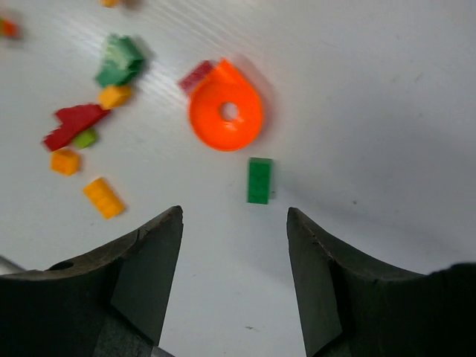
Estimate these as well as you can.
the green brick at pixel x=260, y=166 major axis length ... 3.2 cm
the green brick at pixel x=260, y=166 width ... 1.5 cm
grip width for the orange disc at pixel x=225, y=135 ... 4.6 cm
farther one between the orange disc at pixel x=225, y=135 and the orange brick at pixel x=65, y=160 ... the orange brick
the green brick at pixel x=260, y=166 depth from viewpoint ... 20.1 cm
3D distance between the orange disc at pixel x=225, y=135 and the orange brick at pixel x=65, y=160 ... 13.0 cm
